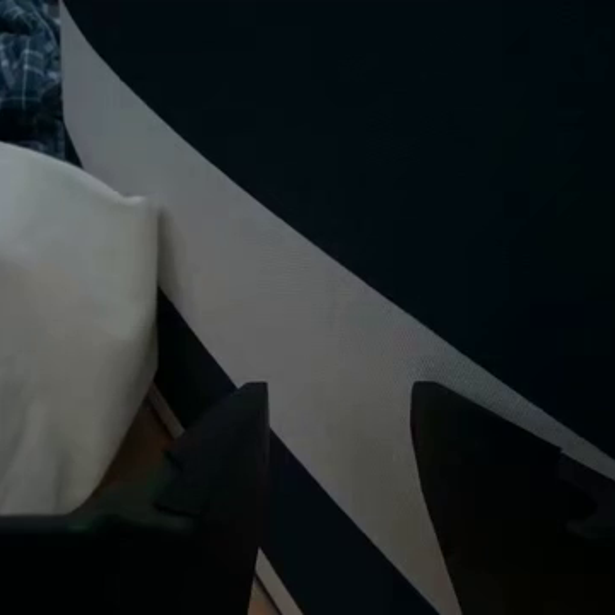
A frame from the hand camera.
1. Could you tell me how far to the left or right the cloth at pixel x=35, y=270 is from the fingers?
86 mm left.
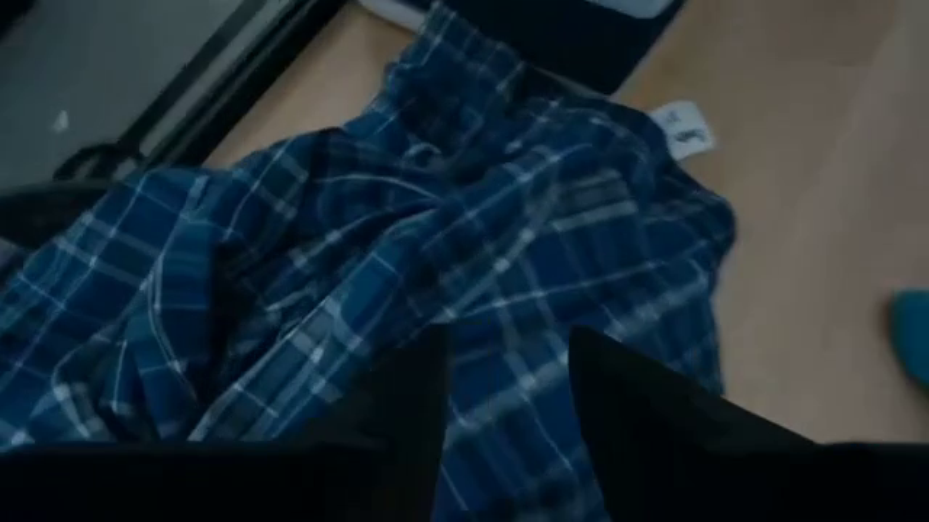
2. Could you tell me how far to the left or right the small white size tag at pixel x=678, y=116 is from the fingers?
120 mm right.
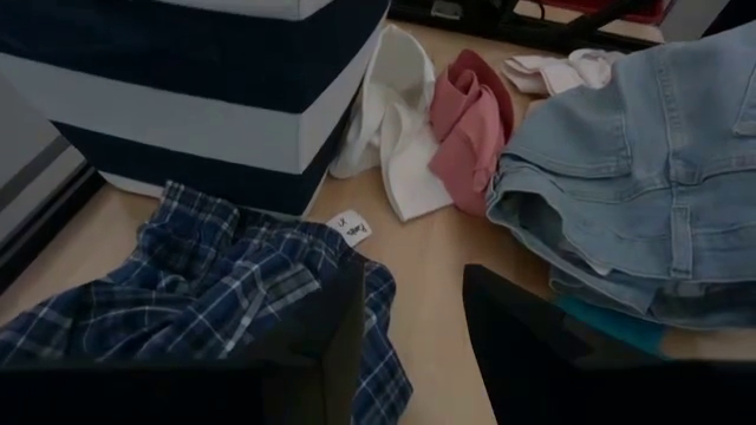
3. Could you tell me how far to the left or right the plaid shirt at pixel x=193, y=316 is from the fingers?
114 mm left.
